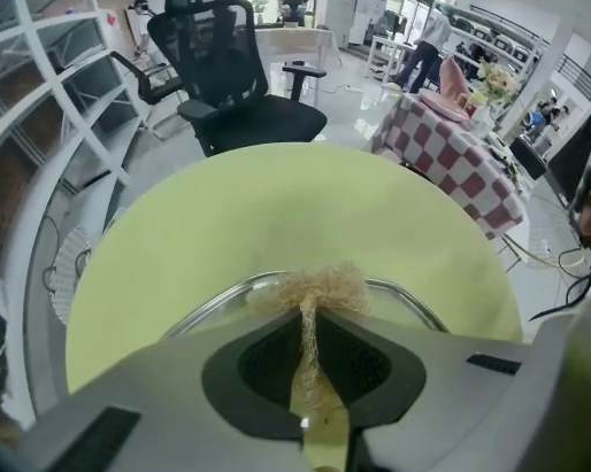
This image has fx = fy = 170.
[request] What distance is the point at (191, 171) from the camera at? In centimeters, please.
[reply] 20.4
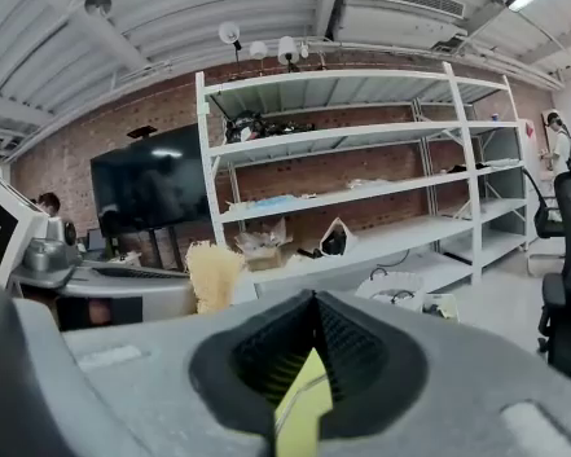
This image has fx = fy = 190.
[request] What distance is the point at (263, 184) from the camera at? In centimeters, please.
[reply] 183.8
